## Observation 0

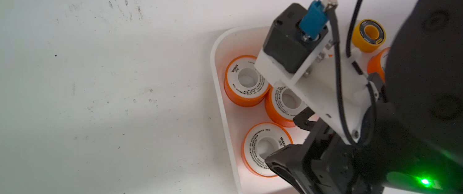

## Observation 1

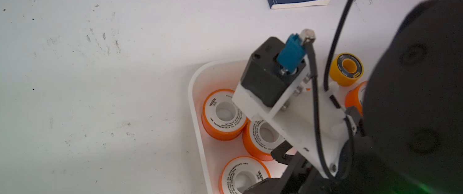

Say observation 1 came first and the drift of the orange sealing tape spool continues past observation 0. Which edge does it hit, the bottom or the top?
The top
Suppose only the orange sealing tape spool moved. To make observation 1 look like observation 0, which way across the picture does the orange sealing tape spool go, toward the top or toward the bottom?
Toward the top
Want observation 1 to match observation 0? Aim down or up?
Down
